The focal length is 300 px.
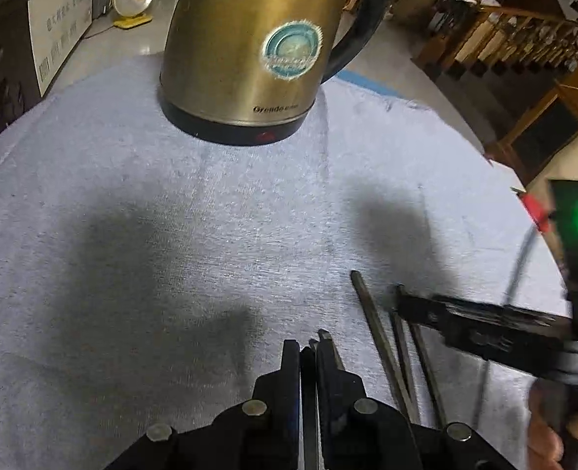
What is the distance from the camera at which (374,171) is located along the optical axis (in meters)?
0.264

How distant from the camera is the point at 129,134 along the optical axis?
20.7cm

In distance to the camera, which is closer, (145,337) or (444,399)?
(145,337)

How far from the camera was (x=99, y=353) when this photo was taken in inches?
5.00

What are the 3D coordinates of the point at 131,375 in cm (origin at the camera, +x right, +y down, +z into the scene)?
(-8.2, 6.9, 12.7)

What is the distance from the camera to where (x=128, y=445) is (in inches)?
4.22

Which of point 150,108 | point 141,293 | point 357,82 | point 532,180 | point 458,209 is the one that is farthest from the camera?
point 532,180

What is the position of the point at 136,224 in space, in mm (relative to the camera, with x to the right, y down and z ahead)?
(-94, -9, 171)

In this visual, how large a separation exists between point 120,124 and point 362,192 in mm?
209

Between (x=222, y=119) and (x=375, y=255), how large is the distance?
0.493ft

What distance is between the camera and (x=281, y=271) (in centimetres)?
18.4

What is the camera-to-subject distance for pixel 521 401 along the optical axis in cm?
18.4

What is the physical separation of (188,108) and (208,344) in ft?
0.554

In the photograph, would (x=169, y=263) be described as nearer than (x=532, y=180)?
Yes

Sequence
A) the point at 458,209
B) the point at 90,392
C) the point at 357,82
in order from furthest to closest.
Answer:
the point at 357,82
the point at 458,209
the point at 90,392

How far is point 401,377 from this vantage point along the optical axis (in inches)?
6.63

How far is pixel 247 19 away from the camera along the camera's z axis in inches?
6.39

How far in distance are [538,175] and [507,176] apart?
0.315m

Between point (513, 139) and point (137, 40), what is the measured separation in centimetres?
227.6

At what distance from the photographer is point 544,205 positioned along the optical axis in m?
1.323

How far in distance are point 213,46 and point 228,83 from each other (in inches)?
1.20

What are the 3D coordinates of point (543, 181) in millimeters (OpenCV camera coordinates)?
(1500, -379, 1316)

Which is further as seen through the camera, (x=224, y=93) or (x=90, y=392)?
(x=224, y=93)
